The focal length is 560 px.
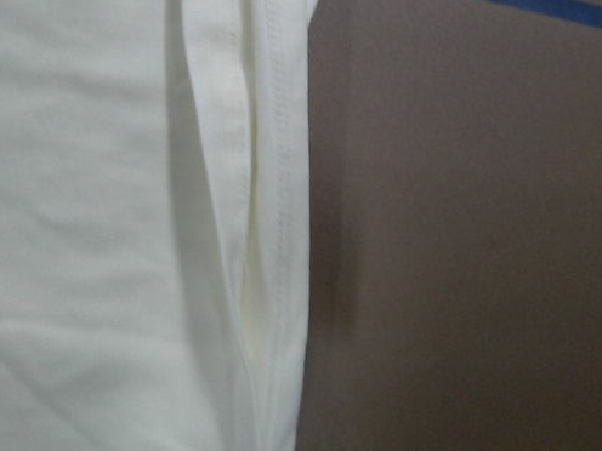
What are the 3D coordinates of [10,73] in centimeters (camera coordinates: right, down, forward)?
(-10.0, -5.3, 19.3)

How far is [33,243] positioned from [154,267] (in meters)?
0.04

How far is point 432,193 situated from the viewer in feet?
0.75

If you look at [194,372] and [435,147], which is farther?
[435,147]

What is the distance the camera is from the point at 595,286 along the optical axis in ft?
0.81

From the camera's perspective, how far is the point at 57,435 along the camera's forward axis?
19.8 cm

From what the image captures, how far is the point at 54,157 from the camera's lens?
0.644 ft

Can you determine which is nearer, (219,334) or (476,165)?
(219,334)

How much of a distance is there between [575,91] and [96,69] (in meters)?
0.20

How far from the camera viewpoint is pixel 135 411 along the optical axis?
20.3 centimetres

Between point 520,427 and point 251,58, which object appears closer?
point 251,58

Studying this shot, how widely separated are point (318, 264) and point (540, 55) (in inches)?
5.28

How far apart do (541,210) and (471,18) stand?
0.09 meters

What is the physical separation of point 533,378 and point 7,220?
215mm

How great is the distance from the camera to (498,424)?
0.24 m

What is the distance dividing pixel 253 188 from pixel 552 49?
0.480 feet

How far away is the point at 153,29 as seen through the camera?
0.20 metres

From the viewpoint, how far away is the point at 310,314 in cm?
21.8

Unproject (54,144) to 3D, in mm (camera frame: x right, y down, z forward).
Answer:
(-86, -28, 196)

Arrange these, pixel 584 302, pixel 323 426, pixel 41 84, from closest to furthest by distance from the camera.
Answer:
pixel 41 84 < pixel 323 426 < pixel 584 302

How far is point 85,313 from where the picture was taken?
199 mm

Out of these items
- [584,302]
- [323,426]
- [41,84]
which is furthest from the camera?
[584,302]

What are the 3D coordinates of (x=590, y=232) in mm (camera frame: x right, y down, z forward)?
(127, 3, 246)
